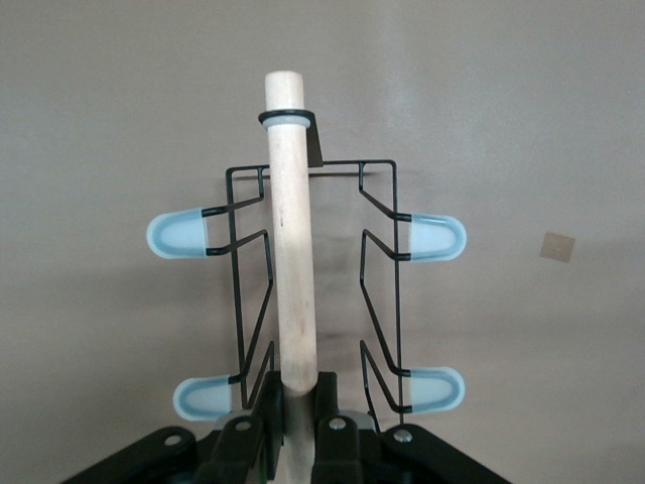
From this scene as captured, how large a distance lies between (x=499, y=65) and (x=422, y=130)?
0.284 feet

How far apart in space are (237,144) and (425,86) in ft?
0.554

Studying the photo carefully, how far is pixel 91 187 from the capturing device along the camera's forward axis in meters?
0.330

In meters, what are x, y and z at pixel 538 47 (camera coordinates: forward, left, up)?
(0.334, -0.184, 0.171)

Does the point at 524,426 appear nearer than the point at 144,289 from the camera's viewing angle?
No

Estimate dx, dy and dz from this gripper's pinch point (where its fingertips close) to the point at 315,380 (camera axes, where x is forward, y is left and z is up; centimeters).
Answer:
(-1.6, -0.7, 1.1)

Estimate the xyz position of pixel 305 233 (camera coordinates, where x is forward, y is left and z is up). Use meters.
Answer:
(0.143, 0.007, 0.005)

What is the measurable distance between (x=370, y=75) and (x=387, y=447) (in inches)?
11.87

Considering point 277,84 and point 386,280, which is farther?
point 386,280

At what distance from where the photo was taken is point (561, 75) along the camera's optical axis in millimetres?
337

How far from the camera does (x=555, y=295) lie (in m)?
0.358

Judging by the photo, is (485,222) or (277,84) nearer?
(277,84)

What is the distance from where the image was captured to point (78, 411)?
0.349m

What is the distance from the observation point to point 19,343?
0.340m

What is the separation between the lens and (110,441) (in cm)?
35.3

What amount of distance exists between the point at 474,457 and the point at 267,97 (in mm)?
381

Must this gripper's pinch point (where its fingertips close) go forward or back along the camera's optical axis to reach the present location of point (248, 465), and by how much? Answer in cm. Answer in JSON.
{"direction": "back", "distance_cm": 6.9}

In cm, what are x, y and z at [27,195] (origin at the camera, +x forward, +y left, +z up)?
(32.8, 25.2, 4.3)

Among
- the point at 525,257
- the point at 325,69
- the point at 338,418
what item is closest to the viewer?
the point at 338,418

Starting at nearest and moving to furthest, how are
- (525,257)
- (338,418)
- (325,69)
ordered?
(338,418), (325,69), (525,257)

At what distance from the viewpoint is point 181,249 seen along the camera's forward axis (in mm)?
166

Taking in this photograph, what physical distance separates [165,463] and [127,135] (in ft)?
0.978

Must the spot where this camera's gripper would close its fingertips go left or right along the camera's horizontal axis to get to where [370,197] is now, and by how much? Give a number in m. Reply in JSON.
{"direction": "right", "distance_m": 0.048}

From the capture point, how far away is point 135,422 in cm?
35.3

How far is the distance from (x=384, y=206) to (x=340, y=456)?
26.4 cm

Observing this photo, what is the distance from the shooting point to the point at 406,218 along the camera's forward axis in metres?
0.203

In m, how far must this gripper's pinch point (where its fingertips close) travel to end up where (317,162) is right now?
0.182
